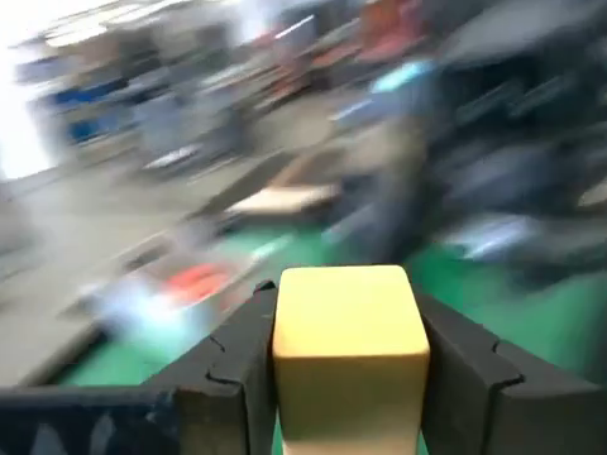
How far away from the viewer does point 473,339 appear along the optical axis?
7.3 centimetres

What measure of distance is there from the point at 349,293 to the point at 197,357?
0.042 m

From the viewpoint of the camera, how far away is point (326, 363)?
81 millimetres

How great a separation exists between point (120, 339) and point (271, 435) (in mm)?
470

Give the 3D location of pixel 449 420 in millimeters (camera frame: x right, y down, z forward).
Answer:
(27, 35, 74)

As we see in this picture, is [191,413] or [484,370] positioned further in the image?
[484,370]

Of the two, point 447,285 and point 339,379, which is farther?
point 447,285

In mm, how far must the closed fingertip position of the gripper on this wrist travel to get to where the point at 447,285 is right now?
412

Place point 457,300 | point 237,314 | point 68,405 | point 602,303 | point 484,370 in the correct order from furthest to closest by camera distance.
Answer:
point 457,300
point 602,303
point 237,314
point 484,370
point 68,405

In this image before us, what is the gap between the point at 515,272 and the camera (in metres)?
0.171

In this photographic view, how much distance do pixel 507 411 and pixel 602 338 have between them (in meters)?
0.113

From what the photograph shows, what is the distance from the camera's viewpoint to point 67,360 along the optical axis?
468mm

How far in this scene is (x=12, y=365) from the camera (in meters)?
1.886

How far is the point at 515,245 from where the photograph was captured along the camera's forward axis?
0.169m

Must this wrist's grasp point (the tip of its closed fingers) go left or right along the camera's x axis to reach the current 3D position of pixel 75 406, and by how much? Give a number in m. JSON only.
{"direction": "left", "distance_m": 0.030}

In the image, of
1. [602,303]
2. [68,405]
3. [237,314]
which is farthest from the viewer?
[602,303]

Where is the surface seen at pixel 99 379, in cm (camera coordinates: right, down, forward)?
(-21.9, 16.3, 43.5)

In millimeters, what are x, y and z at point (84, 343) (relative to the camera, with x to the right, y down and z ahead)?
(-266, 141, 493)

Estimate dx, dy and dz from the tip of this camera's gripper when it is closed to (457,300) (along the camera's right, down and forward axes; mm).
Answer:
(162, 61, 347)

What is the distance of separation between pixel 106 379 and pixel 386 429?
1.419ft

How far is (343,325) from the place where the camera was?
8.7 centimetres

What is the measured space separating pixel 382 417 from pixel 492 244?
4.45 inches

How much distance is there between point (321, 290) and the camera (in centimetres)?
9.9

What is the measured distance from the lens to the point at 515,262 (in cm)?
16.9

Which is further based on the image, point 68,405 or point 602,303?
point 602,303

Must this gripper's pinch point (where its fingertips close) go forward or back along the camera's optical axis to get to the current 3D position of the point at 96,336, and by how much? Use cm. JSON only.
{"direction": "forward", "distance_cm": 39.6}

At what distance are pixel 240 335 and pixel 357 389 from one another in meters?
0.028
